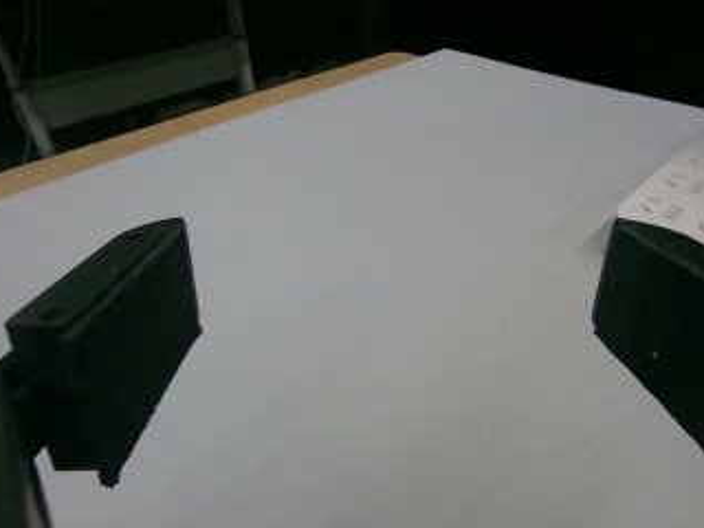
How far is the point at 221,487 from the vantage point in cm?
20.3

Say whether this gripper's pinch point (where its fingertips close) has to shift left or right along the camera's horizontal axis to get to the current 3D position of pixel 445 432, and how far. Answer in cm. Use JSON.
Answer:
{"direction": "right", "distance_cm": 3.1}

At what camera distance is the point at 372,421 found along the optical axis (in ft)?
0.74

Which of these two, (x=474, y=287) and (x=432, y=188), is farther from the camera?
(x=432, y=188)

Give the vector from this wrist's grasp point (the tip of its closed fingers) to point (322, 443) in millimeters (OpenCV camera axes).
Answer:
(-26, 80, 106)

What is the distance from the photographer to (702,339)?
7.3cm

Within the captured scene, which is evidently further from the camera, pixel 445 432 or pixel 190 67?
pixel 190 67

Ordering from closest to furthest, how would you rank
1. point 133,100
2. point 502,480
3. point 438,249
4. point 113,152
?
point 502,480, point 438,249, point 113,152, point 133,100

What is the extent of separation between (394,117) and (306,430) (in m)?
0.39

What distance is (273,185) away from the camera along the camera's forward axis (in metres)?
0.41

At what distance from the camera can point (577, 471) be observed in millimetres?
202

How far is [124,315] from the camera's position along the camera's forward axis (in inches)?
2.93

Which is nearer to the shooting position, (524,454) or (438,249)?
(524,454)

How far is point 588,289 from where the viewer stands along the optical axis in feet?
0.96

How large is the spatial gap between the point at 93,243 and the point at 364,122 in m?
0.30

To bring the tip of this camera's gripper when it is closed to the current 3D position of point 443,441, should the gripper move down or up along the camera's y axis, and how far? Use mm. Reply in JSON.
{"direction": "down", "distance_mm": 79}

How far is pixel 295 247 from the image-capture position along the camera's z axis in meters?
0.34

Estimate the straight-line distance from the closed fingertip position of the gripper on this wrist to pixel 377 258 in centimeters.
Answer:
21.4

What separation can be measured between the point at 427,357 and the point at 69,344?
0.21m

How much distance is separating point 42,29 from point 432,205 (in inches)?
65.34

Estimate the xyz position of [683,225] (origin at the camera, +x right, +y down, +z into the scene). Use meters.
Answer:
(0.207, -0.024, 0.292)

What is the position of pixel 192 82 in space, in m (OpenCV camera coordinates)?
(-0.540, -0.615, 1.627)

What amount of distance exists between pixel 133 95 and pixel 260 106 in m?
1.19

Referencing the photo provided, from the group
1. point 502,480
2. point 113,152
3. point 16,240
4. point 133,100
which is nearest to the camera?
point 502,480

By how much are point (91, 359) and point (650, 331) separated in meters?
0.09

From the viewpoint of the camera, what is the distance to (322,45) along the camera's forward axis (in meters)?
2.05

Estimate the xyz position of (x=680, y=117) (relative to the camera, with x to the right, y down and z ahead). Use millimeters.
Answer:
(359, -160, 509)
